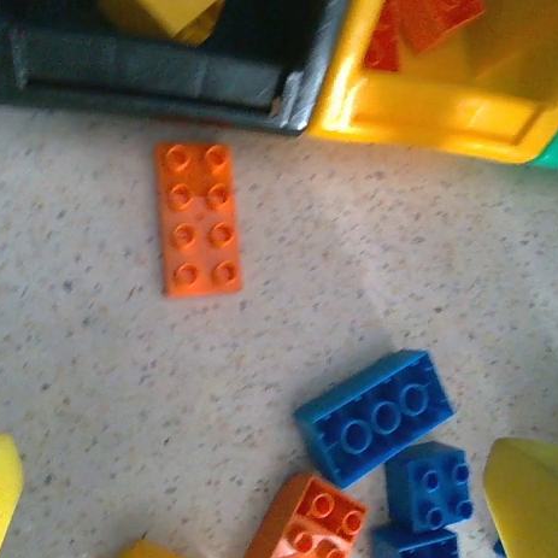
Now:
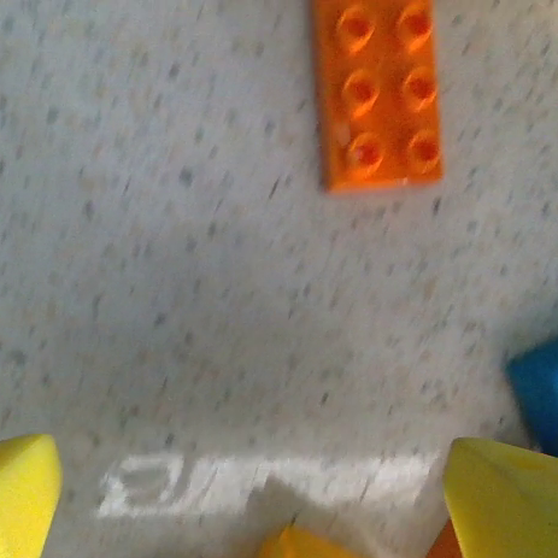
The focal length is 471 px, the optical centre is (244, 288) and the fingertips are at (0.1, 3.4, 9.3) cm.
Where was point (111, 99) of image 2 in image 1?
[15, 233]
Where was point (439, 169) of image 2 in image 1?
[238, 283]
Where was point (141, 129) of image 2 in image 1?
[36, 253]
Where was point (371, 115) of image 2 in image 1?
[192, 249]
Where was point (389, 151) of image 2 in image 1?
[205, 272]
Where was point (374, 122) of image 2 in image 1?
[194, 253]
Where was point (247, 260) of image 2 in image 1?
[111, 344]
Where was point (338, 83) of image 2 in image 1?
[171, 228]
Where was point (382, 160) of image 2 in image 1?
[200, 278]
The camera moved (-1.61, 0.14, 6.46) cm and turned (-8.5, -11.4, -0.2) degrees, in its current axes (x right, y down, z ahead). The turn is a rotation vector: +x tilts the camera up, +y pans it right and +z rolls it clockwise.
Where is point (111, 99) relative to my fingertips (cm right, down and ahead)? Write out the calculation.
Same point in image 1: (15, 233)
Lens distortion: small
With the camera's turn undone = (15, 233) rotated by (8.5, 11.4, 0.2) degrees = (118, 166)
Shift in y = 166 - 99 = 67 px
Pixels from centre = 166 - 288 = -122 px
Depth = (focal length × move down - pixels from centre × move ahead) / shift = (471 × 0.14 - (-122) × 6.46) / 67 = (65.94 - (-788.12)) / 67 = 854.06 / 67 = 12.7 cm
Right of the camera = (x - centre x) × depth / focal length = (111 - 244) × 12.7 / 471 = -3.6 cm
Down from the camera = (y - centre y) × depth / focal length = (99 - 288) × 12.7 / 471 = -5.1 cm
Offset = (right, down, depth) - fingertips = (-3.6, -5.1, 12.7) - (0.1, 3.4, 9.3) = (-3.7, -8.5, 3.4) cm
Between the fingers? no
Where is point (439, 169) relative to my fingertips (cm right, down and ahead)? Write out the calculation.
Same point in image 1: (238, 283)
Lens distortion: small
With the camera's turn undone = (238, 283) rotated by (8.5, 11.4, 0.2) degrees = (334, 212)
Shift in x = 334 - 439 = -105 px
Pixels from centre = 334 - 244 = 90 px
Depth = (focal length × move right - pixels from centre × move ahead) / shift = (471 × (-1.61) - 90 × 6.46) / (-105) = (-758.31 - 581.4) / (-105) = -1339.71 / (-105) = 12.8 cm
Right of the camera = (x - centre x) × depth / focal length = (439 - 244) × 12.8 / 471 = 5.3 cm
Down from the camera = (y - centre y) × depth / focal length = (169 - 288) × 12.8 / 471 = -3.2 cm
Offset = (right, down, depth) - fingertips = (5.3, -3.2, 12.8) - (0.1, 3.4, 9.3) = (5.2, -6.6, 3.5) cm
Between the fingers? no
